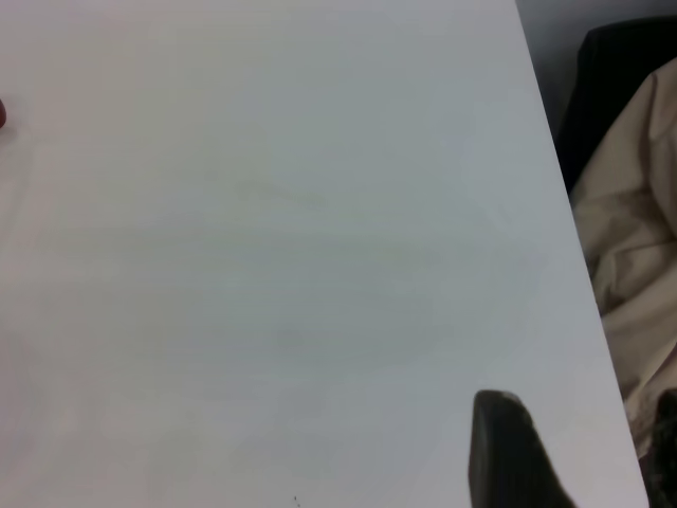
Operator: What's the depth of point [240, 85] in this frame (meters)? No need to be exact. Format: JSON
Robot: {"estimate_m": 0.59}
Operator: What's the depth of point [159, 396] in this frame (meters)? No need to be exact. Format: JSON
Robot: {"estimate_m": 0.44}
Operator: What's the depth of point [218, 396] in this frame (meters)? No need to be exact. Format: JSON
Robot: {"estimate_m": 0.44}
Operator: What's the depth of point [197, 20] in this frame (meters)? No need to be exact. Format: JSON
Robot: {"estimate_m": 0.62}
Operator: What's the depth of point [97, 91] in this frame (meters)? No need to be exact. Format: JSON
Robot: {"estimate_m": 0.57}
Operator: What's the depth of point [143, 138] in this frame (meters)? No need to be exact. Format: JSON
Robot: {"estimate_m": 0.55}
